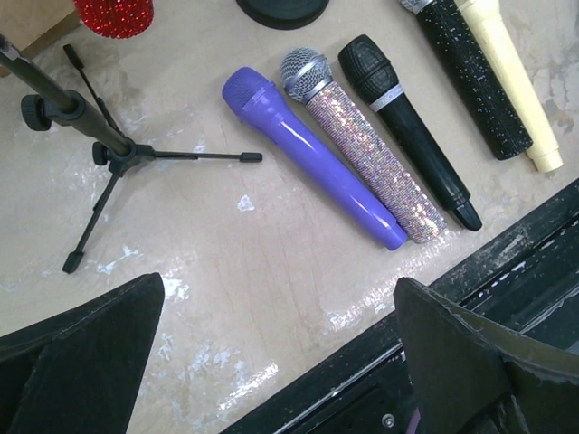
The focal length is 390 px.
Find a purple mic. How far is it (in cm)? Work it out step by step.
Position in the image: (253, 99)
Edges: (231, 76), (400, 244)
Apparent size = √((400 - 231)² + (244 - 76)²) = 238 px
Real size ≈ 23.1 cm
Depth = focal length × real size / apparent size = 390 × 23.1 / 238 = 37.9 cm
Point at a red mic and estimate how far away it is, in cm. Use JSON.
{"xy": [118, 18], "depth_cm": 19.7}
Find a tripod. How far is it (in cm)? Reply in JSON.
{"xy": [59, 106], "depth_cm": 21.8}
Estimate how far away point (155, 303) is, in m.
0.141
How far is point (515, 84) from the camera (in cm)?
41.8
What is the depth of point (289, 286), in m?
0.402
